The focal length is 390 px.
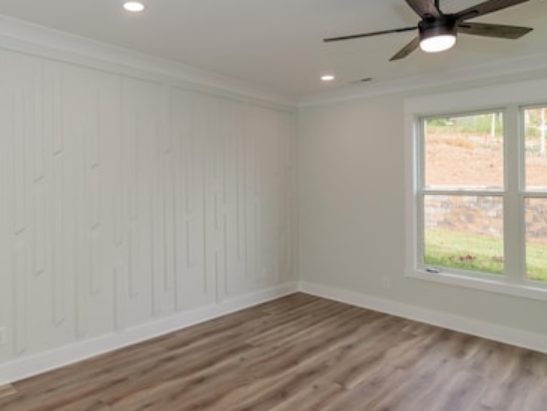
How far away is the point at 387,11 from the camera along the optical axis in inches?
110

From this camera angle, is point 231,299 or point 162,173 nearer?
point 162,173

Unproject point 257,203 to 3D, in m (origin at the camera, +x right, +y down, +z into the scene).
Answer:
(-0.25, -0.04, 5.02)

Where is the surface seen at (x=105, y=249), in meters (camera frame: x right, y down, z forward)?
(-1.51, 0.39, 3.33)

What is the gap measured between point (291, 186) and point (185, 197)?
1.92 metres

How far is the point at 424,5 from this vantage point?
2170 mm

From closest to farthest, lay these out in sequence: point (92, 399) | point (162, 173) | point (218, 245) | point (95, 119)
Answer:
point (92, 399)
point (95, 119)
point (162, 173)
point (218, 245)

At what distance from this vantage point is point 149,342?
12.0 feet

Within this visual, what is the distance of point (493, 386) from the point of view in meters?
3.37

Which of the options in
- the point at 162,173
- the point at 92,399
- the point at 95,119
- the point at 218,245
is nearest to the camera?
the point at 92,399

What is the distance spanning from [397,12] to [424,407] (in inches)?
107

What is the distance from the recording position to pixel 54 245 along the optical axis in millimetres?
2969

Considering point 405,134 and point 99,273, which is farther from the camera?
point 405,134

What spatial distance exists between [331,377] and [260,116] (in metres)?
3.10

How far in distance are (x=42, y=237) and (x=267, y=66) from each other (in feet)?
8.83

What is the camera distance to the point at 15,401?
254 cm

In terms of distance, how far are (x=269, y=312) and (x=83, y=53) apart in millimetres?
3412

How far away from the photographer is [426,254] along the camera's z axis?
4888mm

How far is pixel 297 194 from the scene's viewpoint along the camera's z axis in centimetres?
569

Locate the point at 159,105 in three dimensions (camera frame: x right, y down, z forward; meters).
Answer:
(-1.16, -1.00, 3.73)

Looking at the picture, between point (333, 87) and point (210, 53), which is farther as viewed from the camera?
point (333, 87)

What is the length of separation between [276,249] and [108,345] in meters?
2.55

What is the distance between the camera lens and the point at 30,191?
9.20 feet
